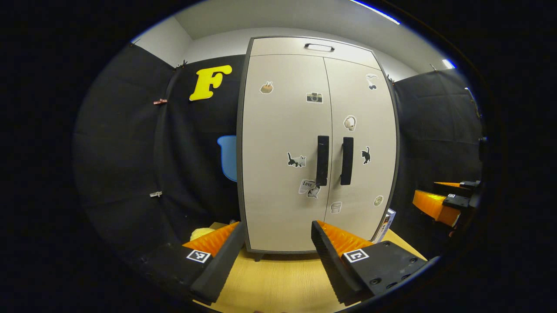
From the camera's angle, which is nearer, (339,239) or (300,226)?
(339,239)

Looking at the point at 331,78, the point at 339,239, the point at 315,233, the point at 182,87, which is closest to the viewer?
the point at 339,239

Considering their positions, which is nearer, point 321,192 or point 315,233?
point 315,233

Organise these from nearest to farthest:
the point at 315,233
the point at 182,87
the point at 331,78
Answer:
the point at 315,233 → the point at 331,78 → the point at 182,87

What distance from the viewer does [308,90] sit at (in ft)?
1.182

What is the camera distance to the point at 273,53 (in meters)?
0.357

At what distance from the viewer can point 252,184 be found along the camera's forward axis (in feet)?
1.300

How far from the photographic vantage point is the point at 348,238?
9.1 cm

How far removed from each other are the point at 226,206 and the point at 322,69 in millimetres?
953

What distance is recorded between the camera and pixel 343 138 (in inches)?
13.09

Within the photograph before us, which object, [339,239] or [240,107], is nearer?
[339,239]

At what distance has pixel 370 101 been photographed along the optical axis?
0.346 metres

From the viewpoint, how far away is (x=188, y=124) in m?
0.742

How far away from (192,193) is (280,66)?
3.132 ft

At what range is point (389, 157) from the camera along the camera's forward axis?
35.8 centimetres

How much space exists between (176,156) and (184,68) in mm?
782

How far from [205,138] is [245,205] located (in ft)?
1.905

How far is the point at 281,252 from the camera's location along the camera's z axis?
1.449ft

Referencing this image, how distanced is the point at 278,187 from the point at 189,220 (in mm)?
896

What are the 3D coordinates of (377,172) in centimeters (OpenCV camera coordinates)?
(32.4, 5.4, 36.5)

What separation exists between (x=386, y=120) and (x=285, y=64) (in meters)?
0.394

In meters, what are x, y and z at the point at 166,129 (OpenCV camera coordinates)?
(-0.751, -0.218, 0.703)

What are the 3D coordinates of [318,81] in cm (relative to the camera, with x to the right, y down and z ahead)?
(12.5, -26.6, 35.6)
